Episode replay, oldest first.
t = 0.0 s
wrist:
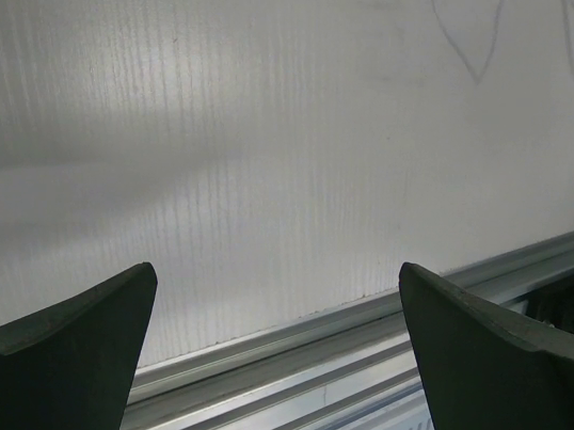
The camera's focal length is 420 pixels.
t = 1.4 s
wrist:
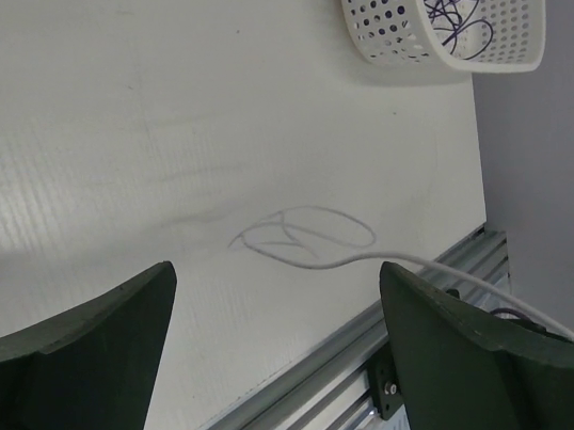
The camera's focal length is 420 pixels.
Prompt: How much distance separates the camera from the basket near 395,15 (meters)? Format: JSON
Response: {"value_m": 0.34}

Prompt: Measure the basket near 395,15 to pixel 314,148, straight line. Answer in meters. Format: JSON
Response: {"value_m": 0.12}

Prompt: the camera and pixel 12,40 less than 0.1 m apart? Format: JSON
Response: {"value": false}

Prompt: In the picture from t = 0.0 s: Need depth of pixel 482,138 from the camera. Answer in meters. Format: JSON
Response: {"value_m": 0.29}

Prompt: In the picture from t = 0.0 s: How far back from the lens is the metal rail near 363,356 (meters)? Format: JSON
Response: {"value_m": 0.29}

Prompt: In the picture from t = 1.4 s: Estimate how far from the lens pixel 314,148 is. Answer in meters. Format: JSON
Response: {"value_m": 0.36}

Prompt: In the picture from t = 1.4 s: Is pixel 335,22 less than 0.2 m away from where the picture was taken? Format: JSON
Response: {"value": false}

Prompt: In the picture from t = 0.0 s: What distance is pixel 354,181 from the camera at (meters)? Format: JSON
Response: {"value_m": 0.24}

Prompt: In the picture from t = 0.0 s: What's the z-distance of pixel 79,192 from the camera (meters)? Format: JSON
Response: {"value_m": 0.17}

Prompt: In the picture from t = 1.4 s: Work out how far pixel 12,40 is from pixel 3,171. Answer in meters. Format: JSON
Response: {"value_m": 0.07}

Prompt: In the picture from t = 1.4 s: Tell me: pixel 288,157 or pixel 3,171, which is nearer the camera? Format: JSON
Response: {"value": "pixel 3,171"}

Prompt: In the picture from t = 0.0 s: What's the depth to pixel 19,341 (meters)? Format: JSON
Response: {"value_m": 0.08}

